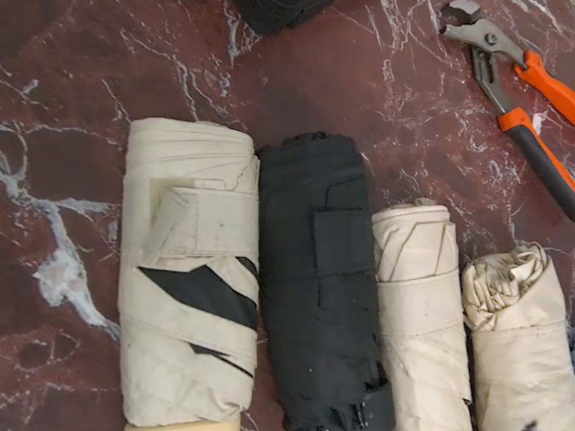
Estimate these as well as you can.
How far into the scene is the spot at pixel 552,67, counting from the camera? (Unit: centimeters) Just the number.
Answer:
42.4
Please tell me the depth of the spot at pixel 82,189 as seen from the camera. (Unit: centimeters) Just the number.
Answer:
24.5
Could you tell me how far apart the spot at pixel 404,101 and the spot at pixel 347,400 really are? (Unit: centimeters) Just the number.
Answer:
20.4
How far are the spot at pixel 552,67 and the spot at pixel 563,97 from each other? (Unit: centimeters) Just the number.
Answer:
4.3
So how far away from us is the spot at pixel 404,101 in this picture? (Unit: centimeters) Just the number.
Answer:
34.3
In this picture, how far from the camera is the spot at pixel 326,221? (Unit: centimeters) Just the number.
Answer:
24.4
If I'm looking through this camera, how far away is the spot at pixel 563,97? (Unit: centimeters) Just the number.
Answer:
39.8
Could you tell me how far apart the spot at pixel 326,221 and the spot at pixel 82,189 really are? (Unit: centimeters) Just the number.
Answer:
12.6
